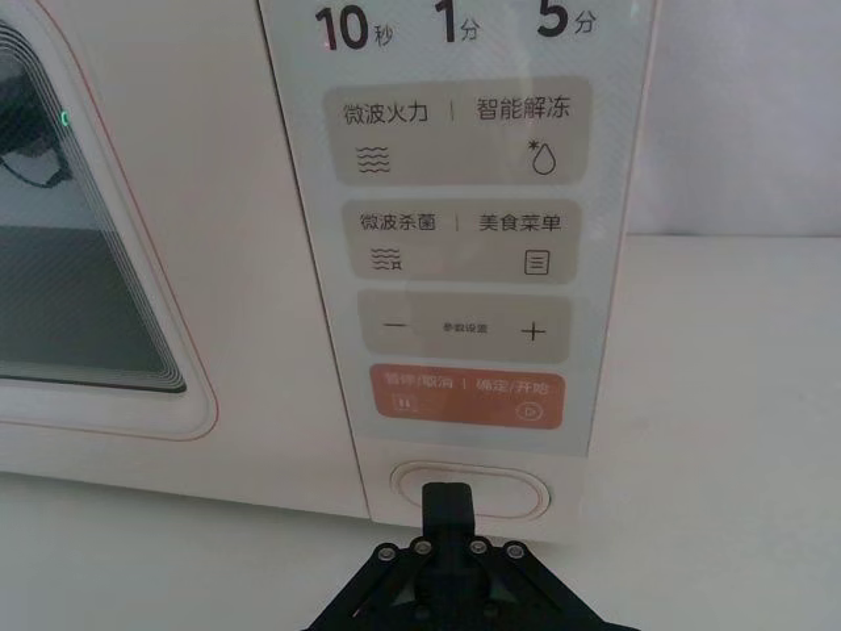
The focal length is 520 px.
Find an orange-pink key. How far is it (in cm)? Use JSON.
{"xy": [472, 397], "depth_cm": 16.1}
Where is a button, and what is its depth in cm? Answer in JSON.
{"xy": [506, 496], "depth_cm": 18.6}
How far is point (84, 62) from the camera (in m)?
0.123
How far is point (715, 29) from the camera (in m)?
0.336
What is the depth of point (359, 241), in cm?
13.6
